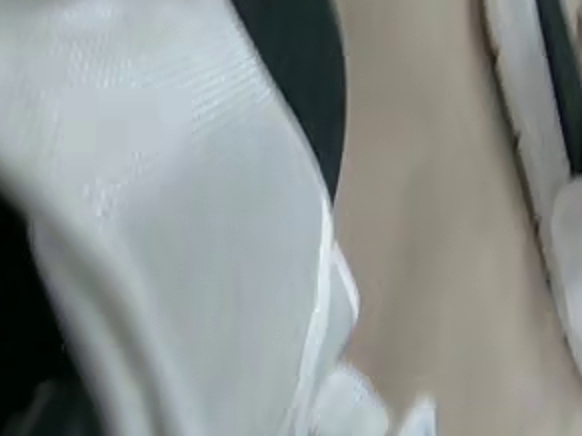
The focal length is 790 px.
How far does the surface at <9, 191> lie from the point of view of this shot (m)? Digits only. 0.069
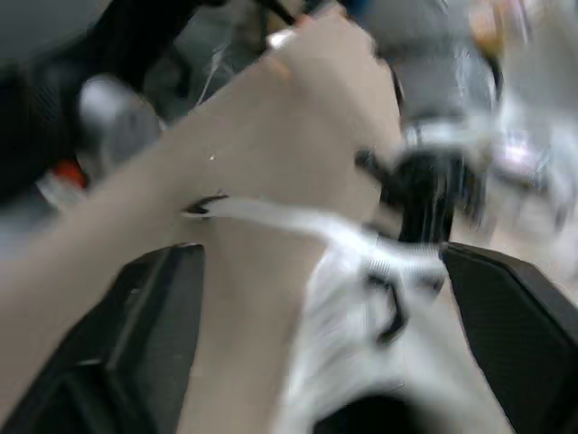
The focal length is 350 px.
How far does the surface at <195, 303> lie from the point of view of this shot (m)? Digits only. 0.088
